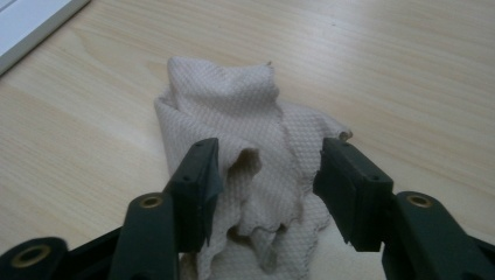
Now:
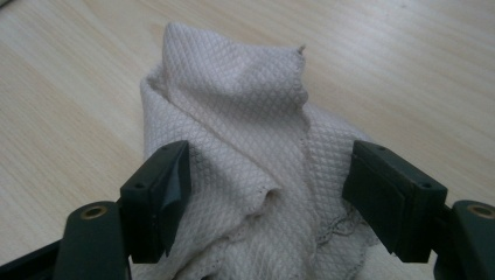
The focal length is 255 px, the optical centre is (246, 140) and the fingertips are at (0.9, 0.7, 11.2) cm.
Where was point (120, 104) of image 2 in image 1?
[137, 124]
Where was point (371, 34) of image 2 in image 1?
[315, 47]
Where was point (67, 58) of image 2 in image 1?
[83, 97]
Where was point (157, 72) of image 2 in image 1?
[165, 93]
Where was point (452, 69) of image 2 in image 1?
[374, 64]
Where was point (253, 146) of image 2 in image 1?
[245, 132]
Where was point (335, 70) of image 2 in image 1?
[294, 76]
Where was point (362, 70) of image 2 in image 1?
[313, 73]
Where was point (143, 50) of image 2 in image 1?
[145, 82]
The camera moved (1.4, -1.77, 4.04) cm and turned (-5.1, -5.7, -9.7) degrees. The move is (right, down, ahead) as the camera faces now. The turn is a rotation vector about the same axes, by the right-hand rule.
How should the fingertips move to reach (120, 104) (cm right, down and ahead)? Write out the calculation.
Match in image 1: (137, 124)
Lens distortion: small
Without the rotation = (137, 124) rotated by (5.1, 5.7, 9.7) degrees = (171, 86)
Parallax in x = 171 - 120 = 51 px
Pixels from centre = 171 - 246 = -75 px
Depth = (focal length × move right - pixels from centre × move ahead) / parallax = (255 × 1.4 - (-75) × 4.04) / 51 = (357 - (-303)) / 51 = 660 / 51 = 12.9 cm
Right of the camera = (x - centre x) × depth / focal length = (120 - 246) × 12.9 / 255 = -6.4 cm
Down from the camera = (y - centre y) × depth / focal length = (104 - 140) × 12.9 / 255 = -1.8 cm
From the fingertips = (right, down, depth) - fingertips = (-6.4, -1.8, 12.9) - (0.9, 0.7, 11.2) = (-7.3, -2.5, 1.7) cm
Between the fingers? no
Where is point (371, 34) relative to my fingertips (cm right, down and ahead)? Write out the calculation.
Match in image 1: (315, 47)
Lens distortion: small
Without the rotation = (315, 47) rotated by (5.1, 5.7, 9.7) degrees = (364, 33)
Parallax in x = 364 - 371 = -7 px, too small to triangulate
Estimated depth ≈ 15.1 cm
Right of the camera = (x - centre x) × depth / focal length = (371 - 246) × 15.1 / 255 = 7.4 cm
Down from the camera = (y - centre y) × depth / focal length = (34 - 140) × 15.1 / 255 = -6.3 cm
From the fingertips = (right, down, depth) - fingertips = (7.4, -6.3, 15.1) - (0.9, 0.7, 11.2) = (6.5, -7.0, 3.9) cm
Between the fingers? no
